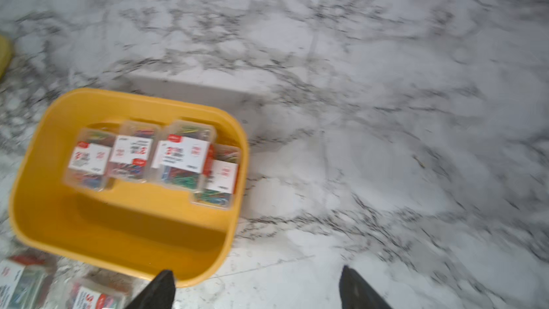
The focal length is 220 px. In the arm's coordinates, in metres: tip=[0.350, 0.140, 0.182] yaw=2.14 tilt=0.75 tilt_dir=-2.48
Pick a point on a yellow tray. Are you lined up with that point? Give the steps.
Yellow tray: pixel (136, 229)
Spot straight below the gripper: (271, 248)
Error right in the picture ≈ -0.169 m
Error up in the picture ≈ 0.018 m
Picture right, in the arm's axes = (cos(yaw), sin(yaw)) = (cos(2.14), sin(2.14)) = (-0.539, 0.842)
Picture up, in the arm's axes = (-sin(yaw), cos(yaw)) = (-0.842, -0.539)
Move = error right × picture right + error up × picture up = -0.169 × (-0.539, 0.842) + 0.018 × (-0.842, -0.539) = (0.076, -0.152) m
New position = tip + move = (0.350, 0.140) + (0.076, -0.152) = (0.426, -0.012) m
Distance to move = √(0.076² + (-0.152)²) = 0.170 m
Lined up (within 0.02 m)? 0.170 ≥ 0.02, so no
